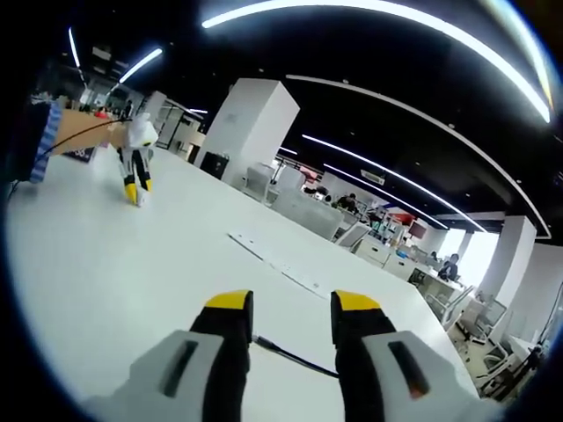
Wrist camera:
Query: If you measured straight from the point at 190,238 to the point at 413,189 with a ruler, what would you get? Report lengths in feet. Leave out the unit.
Result: 17.2
Query: Which is farther from the spot the photo was taken from, the point at 264,109 or the point at 330,182?
Result: point at 330,182
Query: Compute the depth of the point at 216,184 in camera coordinates. Report lengths in feet. Leave out the unit.
Result: 3.5
Query: How far does the camera sit from the point at 190,238? Report lengths in feet. Leave out the unit.
Result: 1.1
Query: How much further from the lens than the point at 332,249 is the point at 413,189? Report lengths in feet. Leave out the unit.
Result: 11.0
Query: Check: the point at 353,197 nearer than 8 feet to camera? True or false?
Result: false
